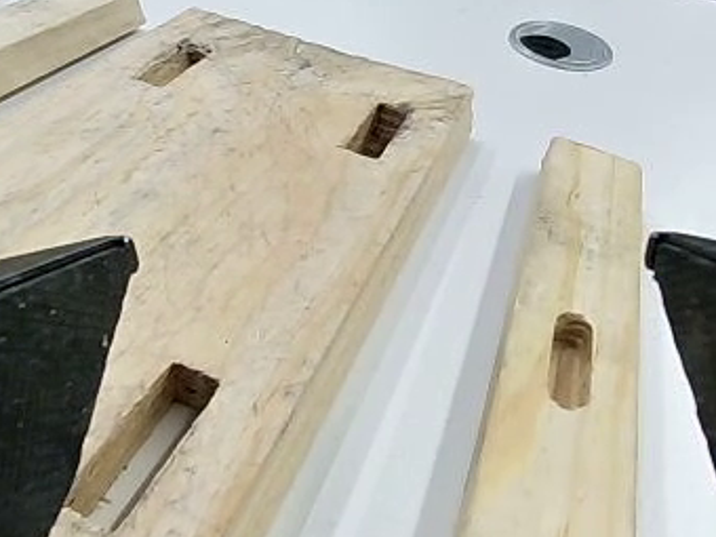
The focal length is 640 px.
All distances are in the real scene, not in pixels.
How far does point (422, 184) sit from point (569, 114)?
12.3 cm

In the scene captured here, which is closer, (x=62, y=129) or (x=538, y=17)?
(x=62, y=129)

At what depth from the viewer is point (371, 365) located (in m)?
0.187

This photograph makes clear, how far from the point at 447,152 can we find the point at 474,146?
3.9 cm

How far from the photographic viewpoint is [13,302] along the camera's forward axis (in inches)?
2.86

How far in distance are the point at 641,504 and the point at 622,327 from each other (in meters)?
0.045

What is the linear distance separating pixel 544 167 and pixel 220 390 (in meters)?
0.144

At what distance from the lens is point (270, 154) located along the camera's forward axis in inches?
8.40

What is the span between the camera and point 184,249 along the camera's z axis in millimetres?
179

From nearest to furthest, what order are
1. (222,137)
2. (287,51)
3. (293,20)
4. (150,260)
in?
1. (150,260)
2. (222,137)
3. (287,51)
4. (293,20)

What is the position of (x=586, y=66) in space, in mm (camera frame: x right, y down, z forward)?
(123, -109, 330)

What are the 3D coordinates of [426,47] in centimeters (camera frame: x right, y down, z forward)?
(3.7, -11.8, 33.2)

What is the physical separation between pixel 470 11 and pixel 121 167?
24.9cm

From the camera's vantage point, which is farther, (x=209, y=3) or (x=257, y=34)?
(x=209, y=3)

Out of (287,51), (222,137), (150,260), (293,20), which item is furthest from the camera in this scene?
(293,20)

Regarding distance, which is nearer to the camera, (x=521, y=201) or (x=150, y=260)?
(x=150, y=260)

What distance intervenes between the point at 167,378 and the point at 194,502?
3.2 cm

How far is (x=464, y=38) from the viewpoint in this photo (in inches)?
13.45

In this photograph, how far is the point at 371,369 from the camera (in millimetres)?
187

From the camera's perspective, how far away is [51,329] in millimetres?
80

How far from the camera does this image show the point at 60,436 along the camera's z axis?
0.081 meters

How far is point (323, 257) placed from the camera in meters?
0.181

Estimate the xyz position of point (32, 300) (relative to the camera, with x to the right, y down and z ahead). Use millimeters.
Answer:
(-37, 3, 76)
